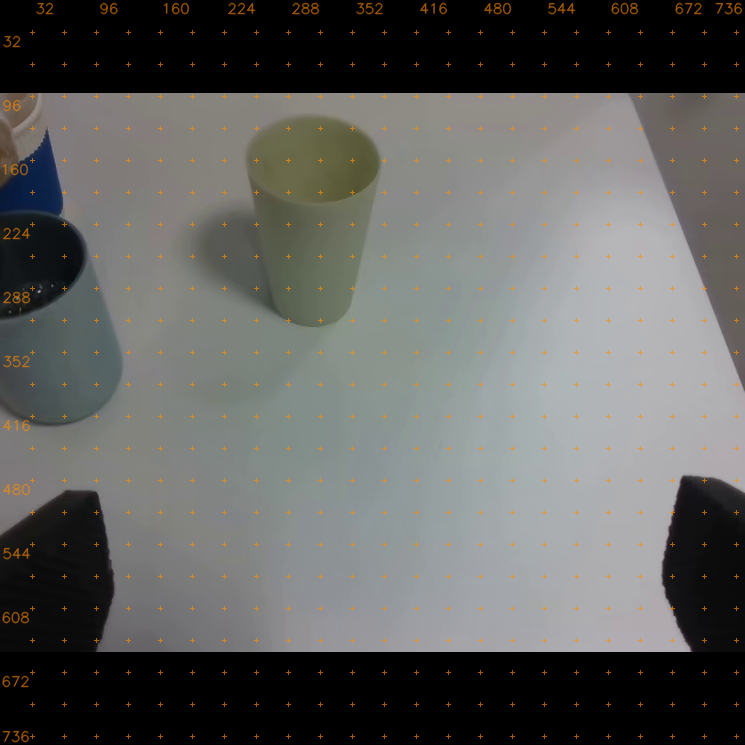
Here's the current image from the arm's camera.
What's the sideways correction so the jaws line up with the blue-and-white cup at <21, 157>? That's 20.7 cm left.
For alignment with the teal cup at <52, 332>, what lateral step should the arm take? My estimate is 14.9 cm left.
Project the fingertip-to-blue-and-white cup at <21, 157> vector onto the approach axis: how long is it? 33.4 cm along the approach axis.
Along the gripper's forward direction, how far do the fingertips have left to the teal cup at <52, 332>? Close to 21.0 cm.
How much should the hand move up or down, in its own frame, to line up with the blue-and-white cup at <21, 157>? Moving 3.4 cm up aligns it.
